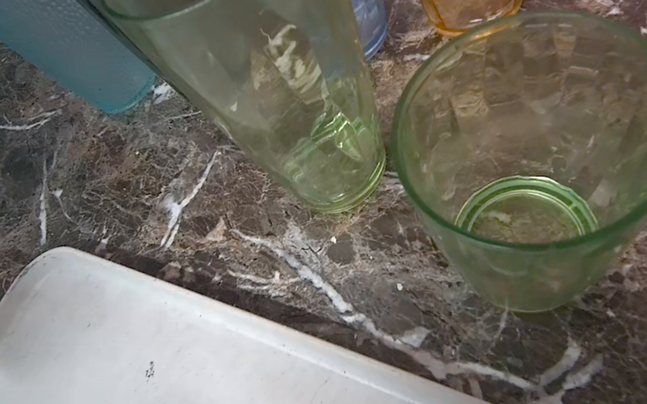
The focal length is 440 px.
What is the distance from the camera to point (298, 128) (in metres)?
0.184

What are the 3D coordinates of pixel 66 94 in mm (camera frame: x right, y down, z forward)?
(-232, -90, 418)

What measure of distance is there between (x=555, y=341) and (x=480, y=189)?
0.073 m

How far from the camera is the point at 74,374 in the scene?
262mm

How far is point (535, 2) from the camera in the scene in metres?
0.268

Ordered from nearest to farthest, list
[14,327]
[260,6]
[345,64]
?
[260,6], [345,64], [14,327]

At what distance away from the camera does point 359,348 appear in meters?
0.210

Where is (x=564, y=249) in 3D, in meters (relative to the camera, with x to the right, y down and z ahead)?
(0.063, 0.012, 0.109)

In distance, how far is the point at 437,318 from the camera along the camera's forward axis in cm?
20.2

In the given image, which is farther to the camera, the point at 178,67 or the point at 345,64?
the point at 345,64

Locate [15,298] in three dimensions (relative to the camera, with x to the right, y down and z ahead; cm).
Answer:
(-20.1, 5.9, 30.1)

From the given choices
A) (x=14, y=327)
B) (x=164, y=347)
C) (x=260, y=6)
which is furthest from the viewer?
(x=14, y=327)

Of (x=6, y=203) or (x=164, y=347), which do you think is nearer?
(x=164, y=347)

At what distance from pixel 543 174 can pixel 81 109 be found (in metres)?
0.375

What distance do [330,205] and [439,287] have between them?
7.2 centimetres

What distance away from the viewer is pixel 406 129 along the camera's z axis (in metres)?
0.151

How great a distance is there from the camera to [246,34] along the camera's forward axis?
143 millimetres

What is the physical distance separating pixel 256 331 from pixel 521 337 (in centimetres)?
12.9

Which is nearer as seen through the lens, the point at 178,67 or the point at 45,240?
the point at 178,67

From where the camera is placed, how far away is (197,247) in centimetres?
27.7

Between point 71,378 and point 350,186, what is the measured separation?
19.1cm

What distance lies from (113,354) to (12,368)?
0.071 metres

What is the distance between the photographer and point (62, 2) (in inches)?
11.85
